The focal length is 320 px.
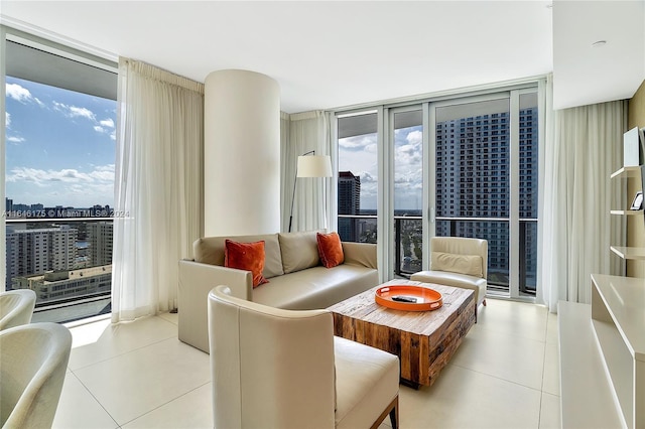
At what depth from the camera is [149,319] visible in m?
3.34

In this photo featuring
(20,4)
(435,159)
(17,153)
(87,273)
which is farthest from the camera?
(435,159)

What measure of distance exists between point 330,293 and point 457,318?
3.60 ft

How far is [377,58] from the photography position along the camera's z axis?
131 inches

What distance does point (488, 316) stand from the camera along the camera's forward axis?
337cm

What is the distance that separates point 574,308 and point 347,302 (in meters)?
2.20

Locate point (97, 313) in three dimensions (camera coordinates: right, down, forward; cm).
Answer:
(-237, 105, 341)

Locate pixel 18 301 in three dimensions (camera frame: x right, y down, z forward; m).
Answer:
(-1.13, 0.32, 1.20)

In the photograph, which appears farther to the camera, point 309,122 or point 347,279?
point 309,122

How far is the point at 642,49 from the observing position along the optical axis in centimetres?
224

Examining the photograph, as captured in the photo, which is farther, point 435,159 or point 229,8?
point 435,159

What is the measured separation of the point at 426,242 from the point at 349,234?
4.32 ft

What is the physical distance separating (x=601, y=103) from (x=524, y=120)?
73 centimetres

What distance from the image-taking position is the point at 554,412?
181cm

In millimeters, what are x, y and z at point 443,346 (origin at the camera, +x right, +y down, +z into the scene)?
(786, 858, 2092)

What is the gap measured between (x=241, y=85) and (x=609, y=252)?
14.1 feet

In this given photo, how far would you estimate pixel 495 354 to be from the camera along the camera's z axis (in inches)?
98.0

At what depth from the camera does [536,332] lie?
9.62 feet

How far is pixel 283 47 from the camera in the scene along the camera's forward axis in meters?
3.10

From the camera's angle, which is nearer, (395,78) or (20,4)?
(20,4)

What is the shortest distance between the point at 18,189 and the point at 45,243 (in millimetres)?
565

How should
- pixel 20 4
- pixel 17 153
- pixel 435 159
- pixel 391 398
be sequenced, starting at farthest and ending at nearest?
pixel 435 159, pixel 17 153, pixel 20 4, pixel 391 398

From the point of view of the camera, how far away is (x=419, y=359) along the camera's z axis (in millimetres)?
1892
